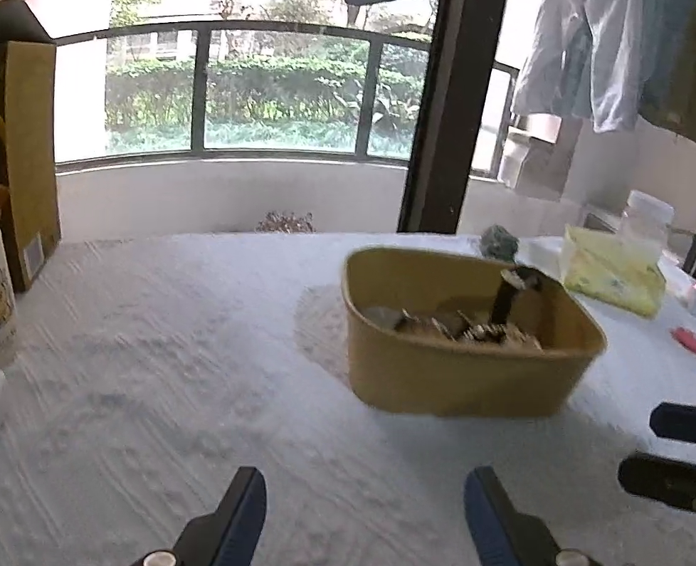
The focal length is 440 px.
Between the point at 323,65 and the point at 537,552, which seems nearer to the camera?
the point at 537,552

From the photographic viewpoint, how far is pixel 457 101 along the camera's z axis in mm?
557

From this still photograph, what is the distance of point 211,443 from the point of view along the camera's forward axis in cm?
20.2

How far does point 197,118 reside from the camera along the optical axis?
5.882 ft

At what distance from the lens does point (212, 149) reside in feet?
6.140

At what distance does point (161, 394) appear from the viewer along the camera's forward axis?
0.747ft

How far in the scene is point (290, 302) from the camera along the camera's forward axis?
1.100ft

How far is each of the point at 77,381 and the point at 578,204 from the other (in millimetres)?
2530

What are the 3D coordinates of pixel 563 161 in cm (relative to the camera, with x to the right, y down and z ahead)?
(112.8, -69.7, 208.9)

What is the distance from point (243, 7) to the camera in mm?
1598

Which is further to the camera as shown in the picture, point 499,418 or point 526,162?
point 526,162

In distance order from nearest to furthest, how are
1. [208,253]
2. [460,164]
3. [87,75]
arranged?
[208,253]
[460,164]
[87,75]

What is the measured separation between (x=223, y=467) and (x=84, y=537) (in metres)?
0.077

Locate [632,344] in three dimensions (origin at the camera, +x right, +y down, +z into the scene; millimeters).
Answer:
(267, 46, 347)

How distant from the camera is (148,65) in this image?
1.614m

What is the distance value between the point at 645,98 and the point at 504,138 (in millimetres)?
1025

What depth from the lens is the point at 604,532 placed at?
171 mm

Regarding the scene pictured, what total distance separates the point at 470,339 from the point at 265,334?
13.6 cm

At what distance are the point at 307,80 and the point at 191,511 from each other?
1.956 meters

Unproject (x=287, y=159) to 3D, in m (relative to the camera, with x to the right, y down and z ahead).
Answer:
(-0.264, -0.552, 1.882)

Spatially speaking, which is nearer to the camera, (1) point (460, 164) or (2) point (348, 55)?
(1) point (460, 164)

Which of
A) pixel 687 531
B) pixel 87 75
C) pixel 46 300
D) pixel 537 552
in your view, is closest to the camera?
pixel 537 552

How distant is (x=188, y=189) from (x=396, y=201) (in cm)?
95.6
